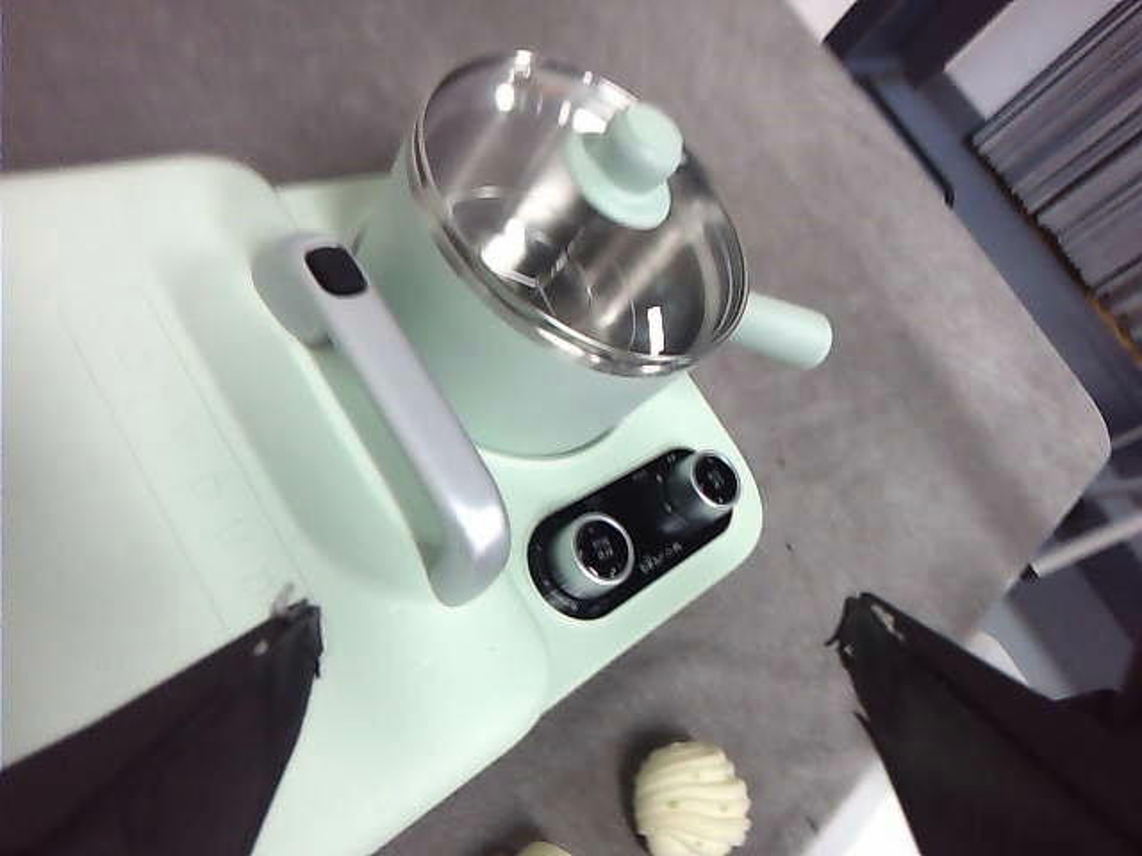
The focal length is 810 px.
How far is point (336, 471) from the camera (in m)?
0.28
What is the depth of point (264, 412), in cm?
27.9
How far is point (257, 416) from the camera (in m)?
0.28
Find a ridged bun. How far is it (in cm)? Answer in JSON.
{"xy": [695, 796], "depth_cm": 36.5}
